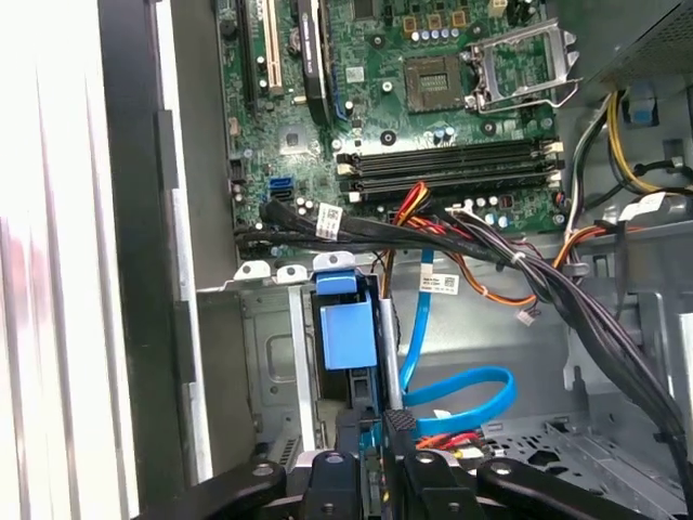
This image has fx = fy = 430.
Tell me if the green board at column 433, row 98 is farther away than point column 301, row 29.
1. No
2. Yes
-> 2
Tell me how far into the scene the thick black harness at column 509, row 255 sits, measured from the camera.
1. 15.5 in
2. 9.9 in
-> 2
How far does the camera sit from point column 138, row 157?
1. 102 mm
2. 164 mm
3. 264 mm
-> 2
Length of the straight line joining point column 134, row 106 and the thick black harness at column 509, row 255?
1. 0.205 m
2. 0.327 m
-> 1
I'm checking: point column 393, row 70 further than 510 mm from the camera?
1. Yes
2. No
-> 2
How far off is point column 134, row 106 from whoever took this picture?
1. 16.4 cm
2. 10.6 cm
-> 1
